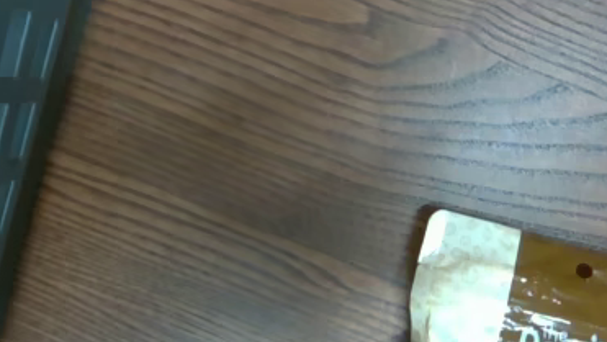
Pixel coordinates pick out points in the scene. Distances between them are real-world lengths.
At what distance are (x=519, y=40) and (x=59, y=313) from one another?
28.0cm

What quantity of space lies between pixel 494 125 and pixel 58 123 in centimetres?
22.2

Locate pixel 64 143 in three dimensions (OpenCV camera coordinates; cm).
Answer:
(-12.4, -1.4, 28.5)

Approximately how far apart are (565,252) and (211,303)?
181mm

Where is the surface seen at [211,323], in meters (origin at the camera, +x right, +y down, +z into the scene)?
(-0.049, 0.083, 0.285)

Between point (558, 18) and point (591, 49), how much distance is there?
22 millimetres

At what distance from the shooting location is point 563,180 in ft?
0.845

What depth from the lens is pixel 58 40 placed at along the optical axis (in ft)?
0.775

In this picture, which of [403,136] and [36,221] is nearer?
[403,136]

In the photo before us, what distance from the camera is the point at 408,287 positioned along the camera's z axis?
0.271 metres

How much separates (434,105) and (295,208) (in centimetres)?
8.7

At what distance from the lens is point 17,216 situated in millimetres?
266

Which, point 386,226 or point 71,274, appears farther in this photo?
point 71,274

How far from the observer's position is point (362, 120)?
0.266 meters

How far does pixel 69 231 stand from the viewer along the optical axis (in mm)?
290

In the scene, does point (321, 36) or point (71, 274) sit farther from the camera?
point (71, 274)

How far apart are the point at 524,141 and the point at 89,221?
0.229 metres

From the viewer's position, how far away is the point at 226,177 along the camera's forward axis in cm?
27.7

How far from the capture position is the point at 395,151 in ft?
0.872

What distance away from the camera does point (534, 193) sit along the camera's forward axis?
0.852 ft

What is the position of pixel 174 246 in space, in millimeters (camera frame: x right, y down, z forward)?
(-68, 40, 283)
